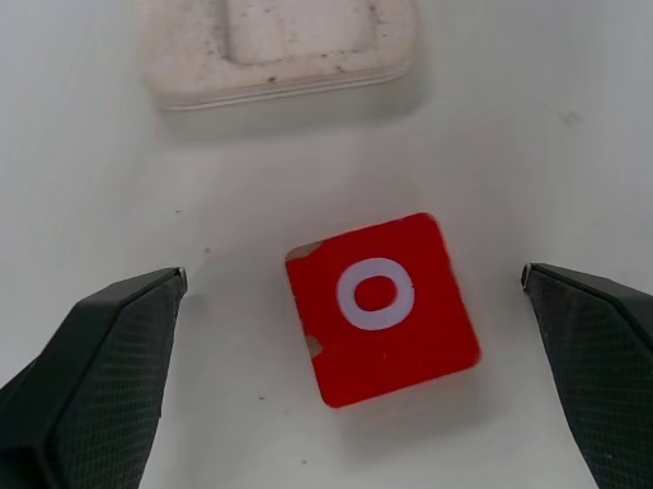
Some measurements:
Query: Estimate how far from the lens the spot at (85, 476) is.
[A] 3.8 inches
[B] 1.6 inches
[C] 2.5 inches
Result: C
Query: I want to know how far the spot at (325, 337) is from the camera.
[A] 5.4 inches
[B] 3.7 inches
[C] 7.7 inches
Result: B
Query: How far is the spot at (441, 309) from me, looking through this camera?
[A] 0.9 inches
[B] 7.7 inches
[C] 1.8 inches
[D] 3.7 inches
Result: D
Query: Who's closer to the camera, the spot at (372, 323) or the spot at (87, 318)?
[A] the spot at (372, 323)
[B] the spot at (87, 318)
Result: B
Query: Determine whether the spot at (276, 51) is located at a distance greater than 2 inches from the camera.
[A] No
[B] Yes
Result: B
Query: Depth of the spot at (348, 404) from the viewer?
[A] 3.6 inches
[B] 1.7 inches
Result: A
